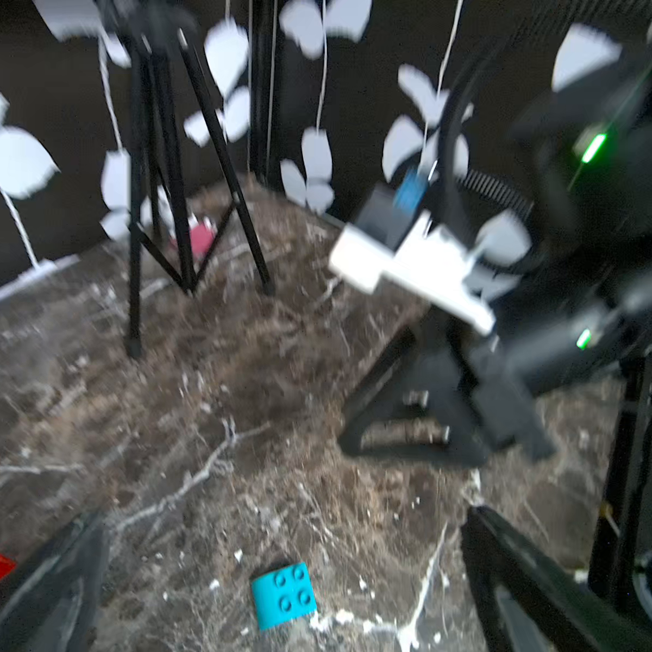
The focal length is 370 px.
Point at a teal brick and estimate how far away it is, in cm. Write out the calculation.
Location: (283, 593)
Opposite edges: (254, 603), (312, 587)
Span in pixels = √((312 − 254)² + (603 − 587)²) = 60 px
Real span ≈ 4.9 cm
Distance = focal length × real span / span in pixels = 370 × 4.9 / 60 = 30.2 cm
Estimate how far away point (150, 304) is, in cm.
51.6
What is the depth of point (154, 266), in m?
0.568
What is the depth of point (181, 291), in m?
0.538
